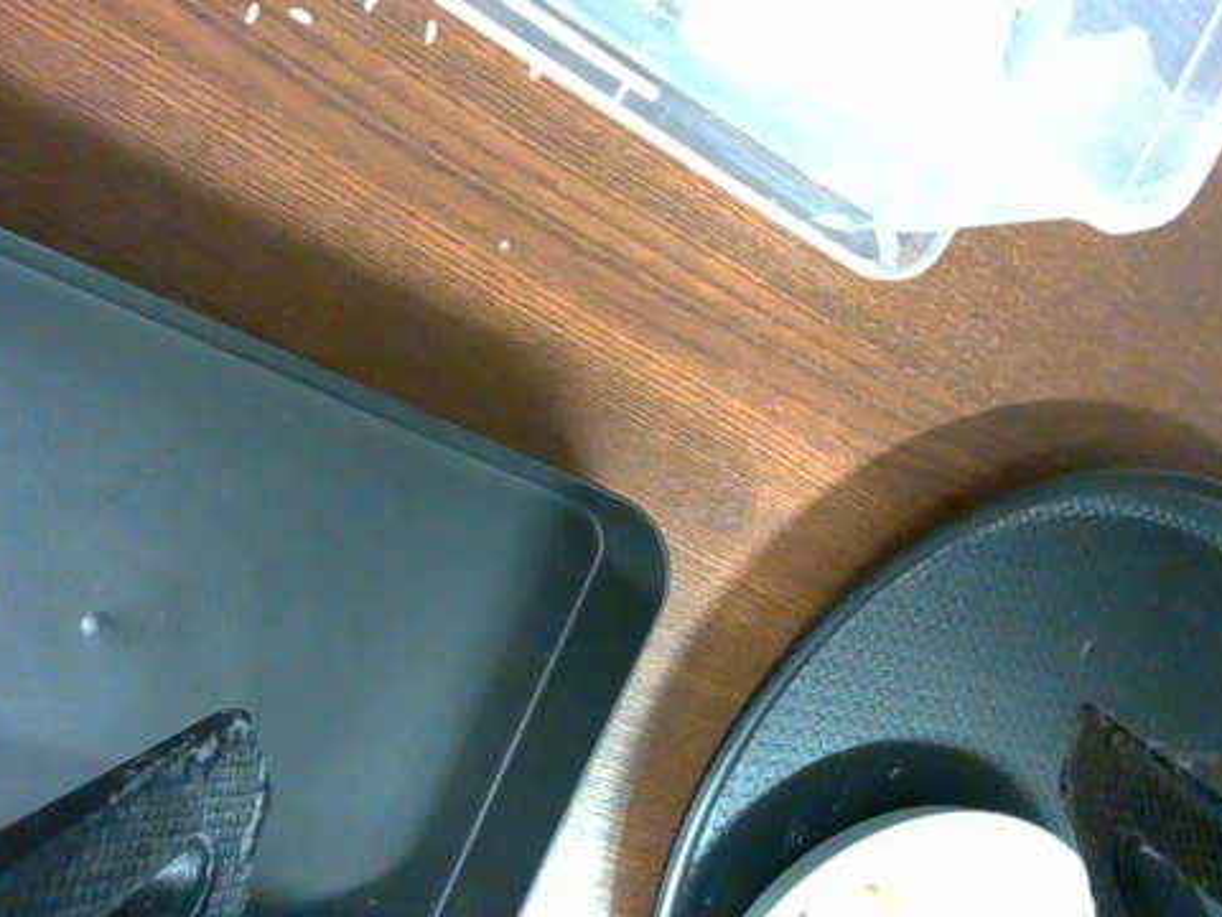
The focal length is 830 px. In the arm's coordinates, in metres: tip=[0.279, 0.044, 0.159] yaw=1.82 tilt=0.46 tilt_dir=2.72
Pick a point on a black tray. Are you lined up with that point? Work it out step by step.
Black tray: at (1131, 594)
Where the gripper would land: (509, 513)
Offset right in the picture ≈ 0.250 m
Offset up in the picture ≈ -0.044 m
Picture right, in the arm's axes = (cos(yaw), sin(yaw)) = (cos(1.82), sin(1.82)) = (-0.247, 0.969)
Picture up, in the arm's axes = (-sin(yaw), cos(yaw)) = (-0.969, -0.247)
Move = offset right × picture right + offset up × picture up = 0.250 × (-0.247, 0.969) + (-0.044) × (-0.969, -0.247) = (-0.019, 0.253) m
Target = tip + move = (0.279, 0.044) + (-0.019, 0.253) = (0.260, 0.297) m
Distance to move = √((-0.019)² + 0.253²) = 0.254 m
Lined up (within 0.02 m)? 0.254 ≥ 0.02, so no
